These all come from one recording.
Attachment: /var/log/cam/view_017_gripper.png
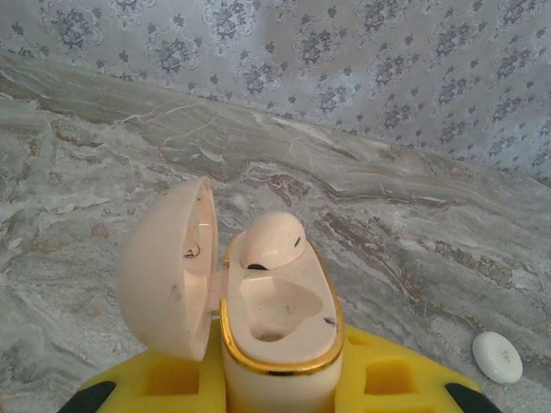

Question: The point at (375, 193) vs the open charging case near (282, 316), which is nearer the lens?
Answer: The open charging case near (282, 316).

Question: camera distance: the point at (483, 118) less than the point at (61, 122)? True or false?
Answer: False.

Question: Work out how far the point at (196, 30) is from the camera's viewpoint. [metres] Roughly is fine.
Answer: 0.43 metres.

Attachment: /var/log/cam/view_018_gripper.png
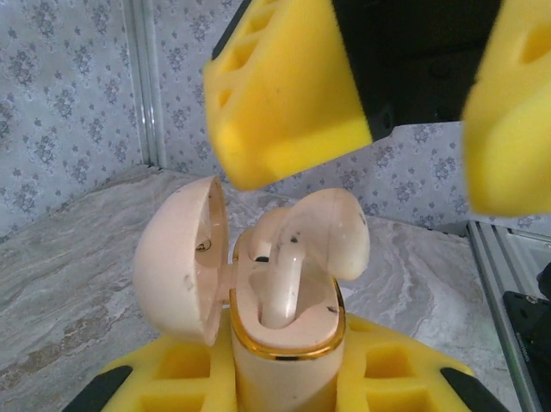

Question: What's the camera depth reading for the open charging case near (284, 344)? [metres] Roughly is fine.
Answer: 0.05 metres.

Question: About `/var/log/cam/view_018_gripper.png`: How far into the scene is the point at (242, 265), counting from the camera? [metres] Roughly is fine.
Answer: 0.07 metres.

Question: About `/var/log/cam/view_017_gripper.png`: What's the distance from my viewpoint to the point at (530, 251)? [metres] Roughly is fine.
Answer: 0.53 metres.

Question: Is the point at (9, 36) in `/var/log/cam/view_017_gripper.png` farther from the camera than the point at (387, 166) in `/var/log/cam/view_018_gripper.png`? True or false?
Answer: False.

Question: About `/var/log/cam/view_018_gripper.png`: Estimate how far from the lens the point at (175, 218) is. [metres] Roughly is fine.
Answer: 0.06 metres.

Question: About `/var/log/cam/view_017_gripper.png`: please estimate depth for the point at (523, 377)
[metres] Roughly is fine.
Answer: 0.37 metres.

